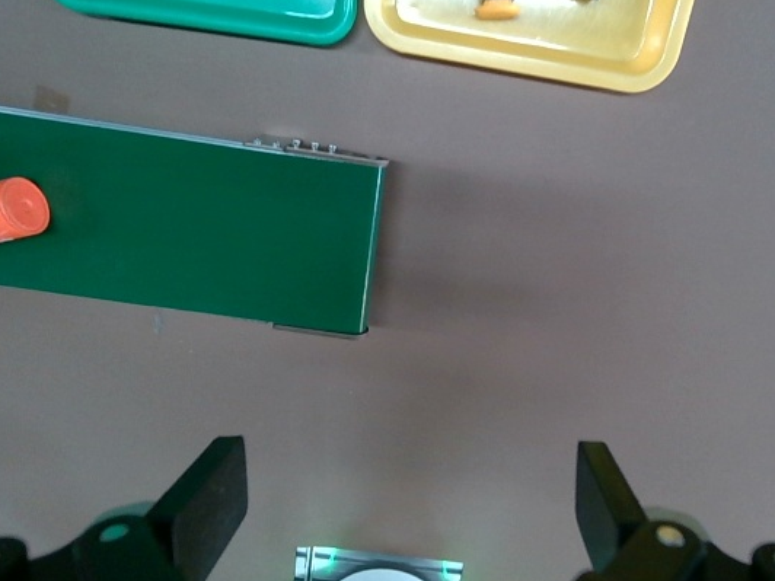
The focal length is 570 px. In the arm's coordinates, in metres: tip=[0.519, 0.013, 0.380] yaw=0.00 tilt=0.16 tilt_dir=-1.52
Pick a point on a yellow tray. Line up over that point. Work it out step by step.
Yellow tray: at (616, 42)
Where the gripper would land: (434, 203)
Offset right in the picture ≈ 0.163 m
Offset up in the picture ≈ 0.142 m
Picture right, in the arm's axes = (cos(yaw), sin(yaw)) = (cos(0.00), sin(0.00)) = (1.000, 0.000)
Picture up, in the arm's axes = (-sin(yaw), cos(yaw)) = (0.000, 1.000)
Move = offset right × picture right + offset up × picture up = 0.163 × (1.000, 0.000) + 0.142 × (0.000, 1.000) = (0.163, 0.142) m
New position = tip + move = (0.519, 0.013) + (0.163, 0.142) = (0.682, 0.155) m
Distance to move = √(0.163² + 0.142²) = 0.216 m
Lined up already (within 0.02 m)? 0.216 ≥ 0.02, so no
